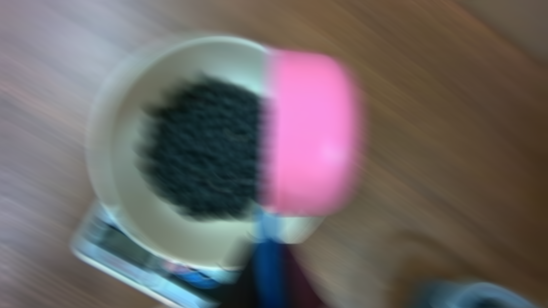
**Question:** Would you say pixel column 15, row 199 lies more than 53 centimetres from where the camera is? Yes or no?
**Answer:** No.

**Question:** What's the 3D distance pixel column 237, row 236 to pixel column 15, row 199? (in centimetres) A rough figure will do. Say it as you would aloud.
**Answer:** Twenty-three centimetres.

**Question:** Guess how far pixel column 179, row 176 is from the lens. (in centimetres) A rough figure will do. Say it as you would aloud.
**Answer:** Twenty-four centimetres.

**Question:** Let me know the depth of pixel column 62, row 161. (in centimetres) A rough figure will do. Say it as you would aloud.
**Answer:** Twenty-eight centimetres.

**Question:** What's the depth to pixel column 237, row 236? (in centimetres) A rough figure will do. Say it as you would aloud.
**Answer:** Twenty-four centimetres.

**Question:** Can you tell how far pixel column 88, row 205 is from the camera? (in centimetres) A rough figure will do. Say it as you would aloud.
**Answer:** Twenty-eight centimetres.

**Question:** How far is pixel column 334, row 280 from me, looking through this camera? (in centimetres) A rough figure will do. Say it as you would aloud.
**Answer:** Thirty-one centimetres.

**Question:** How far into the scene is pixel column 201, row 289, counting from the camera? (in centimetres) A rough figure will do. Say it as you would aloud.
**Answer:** Twenty-eight centimetres.

